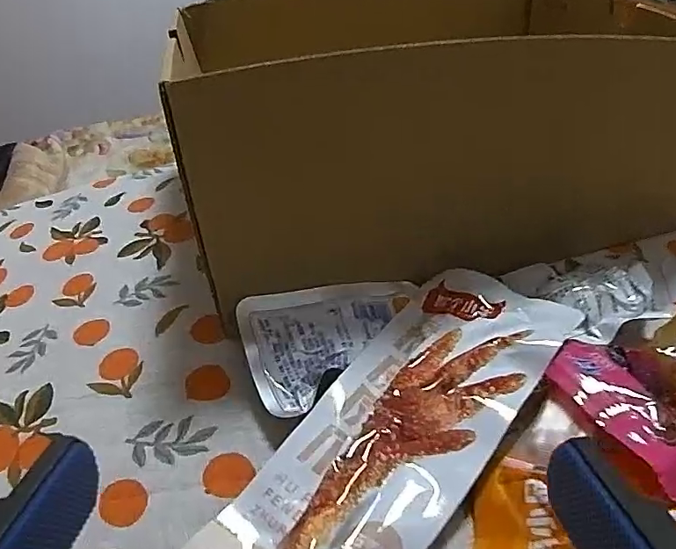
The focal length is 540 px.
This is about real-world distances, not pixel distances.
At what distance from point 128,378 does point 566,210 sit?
227mm

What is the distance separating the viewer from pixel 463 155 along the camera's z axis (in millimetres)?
218

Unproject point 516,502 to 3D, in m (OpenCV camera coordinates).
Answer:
(0.059, 0.074, 0.158)

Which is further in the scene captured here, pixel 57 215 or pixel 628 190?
pixel 57 215

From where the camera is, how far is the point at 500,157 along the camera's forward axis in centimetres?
22.4

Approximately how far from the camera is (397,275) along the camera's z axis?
248 millimetres

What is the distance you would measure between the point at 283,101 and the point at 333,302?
0.294ft

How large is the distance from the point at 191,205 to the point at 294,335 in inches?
2.62

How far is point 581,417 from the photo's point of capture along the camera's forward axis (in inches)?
6.75

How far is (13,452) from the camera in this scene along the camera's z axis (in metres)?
0.196

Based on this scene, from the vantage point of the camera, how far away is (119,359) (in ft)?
0.788

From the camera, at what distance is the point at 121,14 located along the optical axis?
1762mm

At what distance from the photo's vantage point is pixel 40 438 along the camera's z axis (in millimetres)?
202

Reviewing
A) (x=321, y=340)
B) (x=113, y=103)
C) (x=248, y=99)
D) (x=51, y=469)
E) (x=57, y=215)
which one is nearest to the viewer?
(x=51, y=469)

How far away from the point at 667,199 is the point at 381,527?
0.814ft

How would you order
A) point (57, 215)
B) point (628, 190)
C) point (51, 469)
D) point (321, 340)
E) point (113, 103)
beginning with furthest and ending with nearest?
point (113, 103), point (57, 215), point (628, 190), point (321, 340), point (51, 469)

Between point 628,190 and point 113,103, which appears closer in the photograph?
point 628,190

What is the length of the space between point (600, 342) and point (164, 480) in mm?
185

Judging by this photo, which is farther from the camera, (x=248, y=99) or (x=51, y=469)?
(x=248, y=99)

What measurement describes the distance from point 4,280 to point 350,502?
27.5 cm

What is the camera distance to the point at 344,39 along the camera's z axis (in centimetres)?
39.8

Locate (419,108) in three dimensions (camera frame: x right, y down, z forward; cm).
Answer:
(3.2, -6.4, 20.0)

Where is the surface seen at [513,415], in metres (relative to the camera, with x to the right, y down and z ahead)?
(0.060, 0.048, 0.174)
